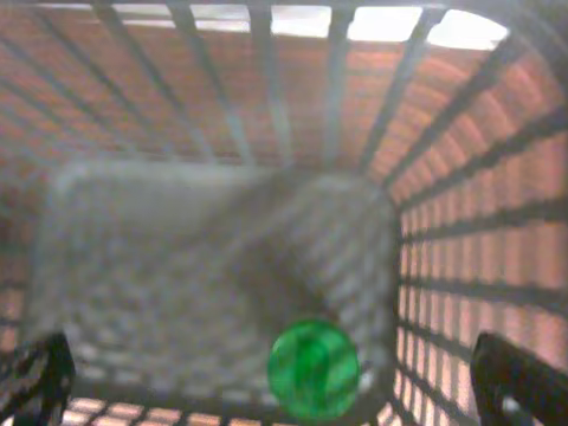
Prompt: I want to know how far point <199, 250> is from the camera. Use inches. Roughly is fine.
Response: Roughly 15 inches.

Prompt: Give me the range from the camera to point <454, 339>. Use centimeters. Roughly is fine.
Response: Roughly 22 centimeters.

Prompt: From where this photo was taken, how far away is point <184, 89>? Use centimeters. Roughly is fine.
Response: Roughly 24 centimeters.

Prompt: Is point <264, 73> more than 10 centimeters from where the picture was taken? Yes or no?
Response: Yes.

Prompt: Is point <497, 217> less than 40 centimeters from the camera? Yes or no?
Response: Yes.

